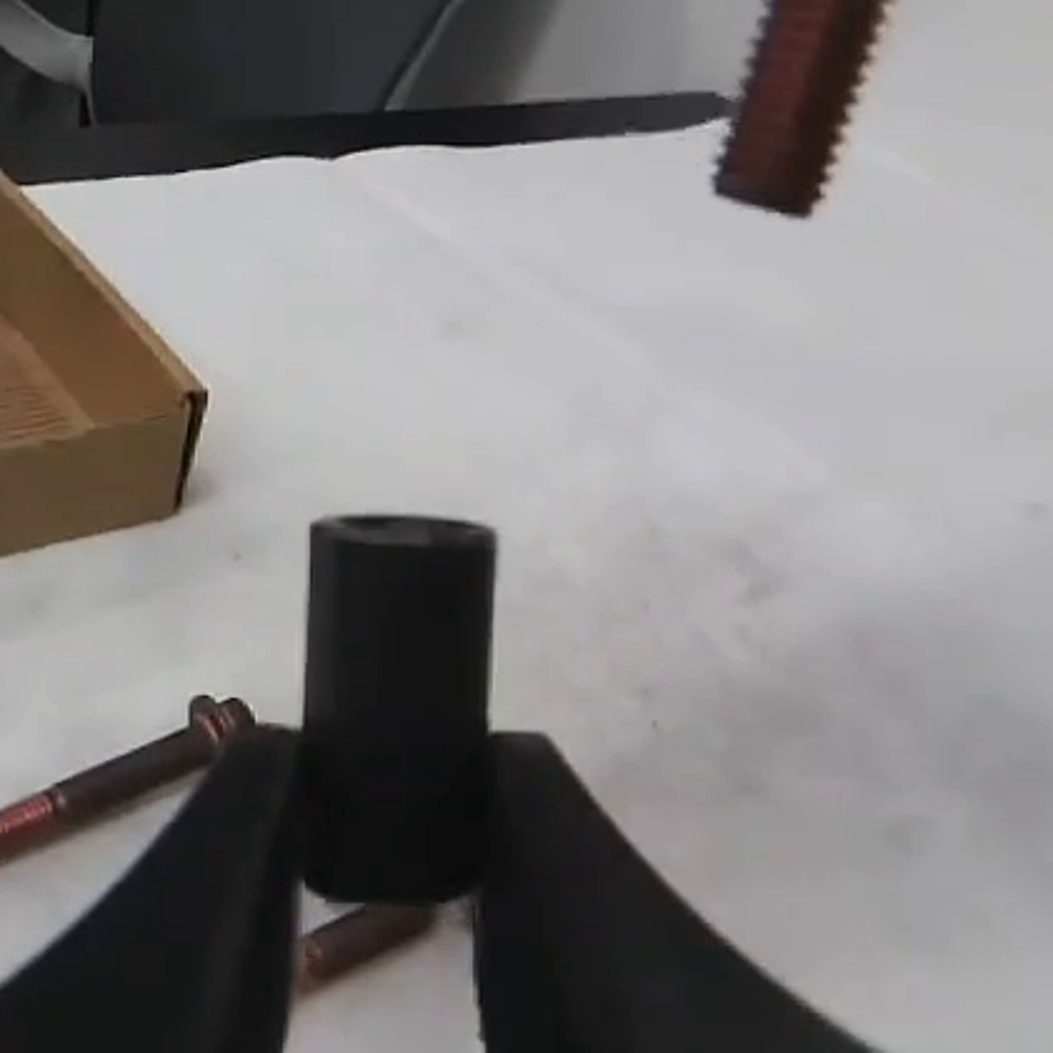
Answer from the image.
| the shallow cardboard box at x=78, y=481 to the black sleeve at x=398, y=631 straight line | 228 millimetres. |
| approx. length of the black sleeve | 35 millimetres. |
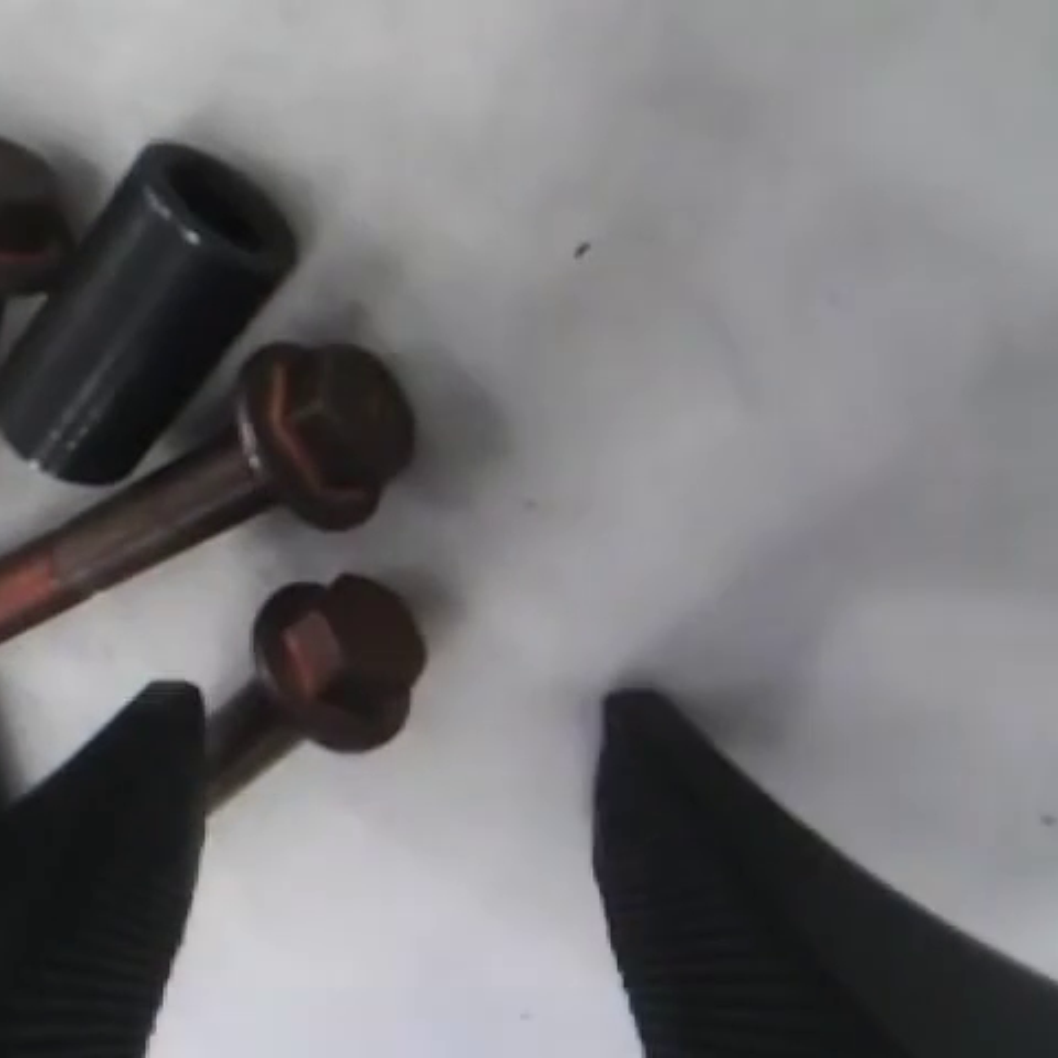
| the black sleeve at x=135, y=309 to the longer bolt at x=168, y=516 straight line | 25 millimetres. |
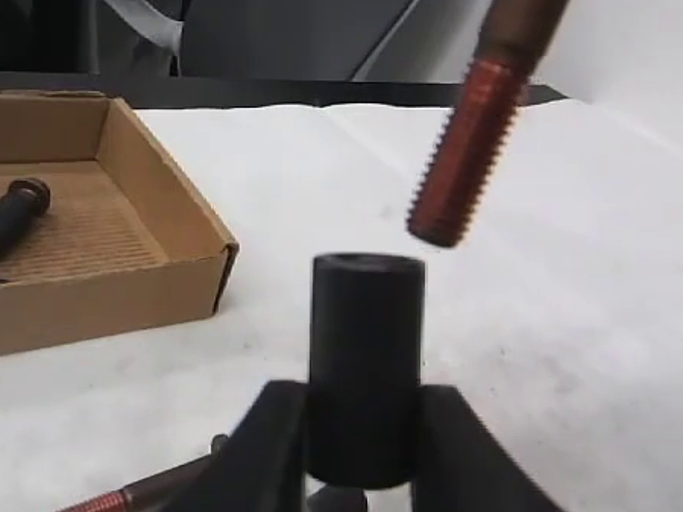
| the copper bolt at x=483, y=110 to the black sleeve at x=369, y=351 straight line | 39 millimetres. |
